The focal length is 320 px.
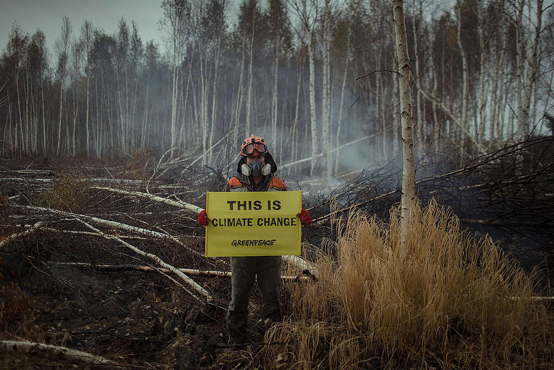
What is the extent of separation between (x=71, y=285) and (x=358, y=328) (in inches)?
134

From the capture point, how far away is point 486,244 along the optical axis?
3.80 m

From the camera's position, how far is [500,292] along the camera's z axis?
3.23 m

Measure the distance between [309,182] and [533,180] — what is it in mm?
8263

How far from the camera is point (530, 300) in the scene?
3253 millimetres

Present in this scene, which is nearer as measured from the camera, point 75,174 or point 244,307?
point 244,307

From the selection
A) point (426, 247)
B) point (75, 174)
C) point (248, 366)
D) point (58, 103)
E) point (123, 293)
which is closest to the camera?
point (248, 366)

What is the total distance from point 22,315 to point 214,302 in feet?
6.11

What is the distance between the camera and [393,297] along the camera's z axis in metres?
2.97

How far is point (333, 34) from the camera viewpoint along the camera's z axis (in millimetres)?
17575

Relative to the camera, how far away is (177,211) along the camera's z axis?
274 inches

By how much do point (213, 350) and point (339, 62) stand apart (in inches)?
825

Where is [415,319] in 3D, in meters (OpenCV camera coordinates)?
(1.28, 1.23, 2.92)

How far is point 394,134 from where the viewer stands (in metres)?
18.1

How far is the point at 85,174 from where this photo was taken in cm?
1037

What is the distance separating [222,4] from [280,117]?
26.2 ft

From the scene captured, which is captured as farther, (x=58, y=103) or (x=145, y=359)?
(x=58, y=103)

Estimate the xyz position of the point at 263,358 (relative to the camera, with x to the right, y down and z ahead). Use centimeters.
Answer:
(-12, 158, 291)

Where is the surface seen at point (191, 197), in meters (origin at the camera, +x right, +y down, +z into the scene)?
(-2.27, 0.33, 8.52)

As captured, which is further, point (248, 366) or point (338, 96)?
point (338, 96)

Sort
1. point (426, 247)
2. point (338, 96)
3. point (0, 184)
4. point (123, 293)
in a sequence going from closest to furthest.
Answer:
point (426, 247) < point (123, 293) < point (0, 184) < point (338, 96)

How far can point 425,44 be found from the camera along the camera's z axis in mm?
15968

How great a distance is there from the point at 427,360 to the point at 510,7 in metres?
10.3
